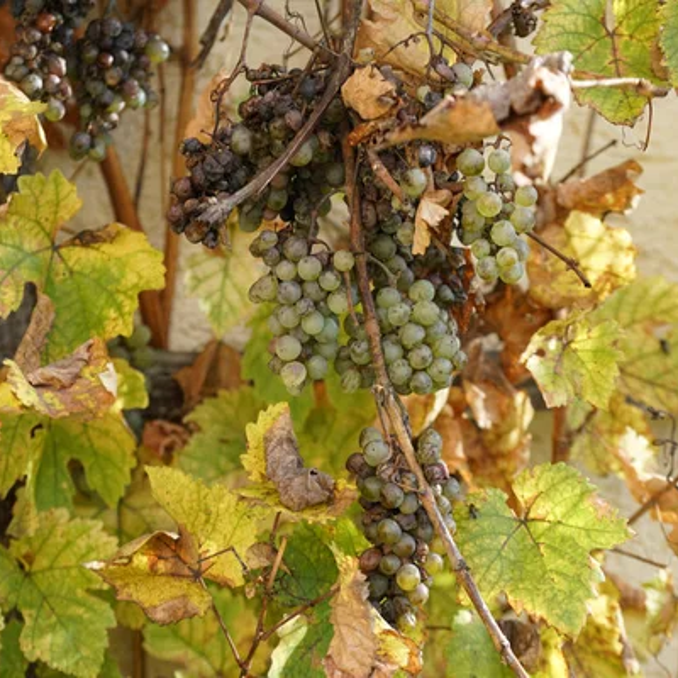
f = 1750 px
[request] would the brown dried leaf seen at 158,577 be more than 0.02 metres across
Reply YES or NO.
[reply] YES
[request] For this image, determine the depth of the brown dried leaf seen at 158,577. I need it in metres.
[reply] 0.943 metres
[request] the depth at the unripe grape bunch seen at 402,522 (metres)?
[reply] 0.890 metres
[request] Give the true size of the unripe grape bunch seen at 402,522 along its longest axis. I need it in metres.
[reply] 0.102 metres
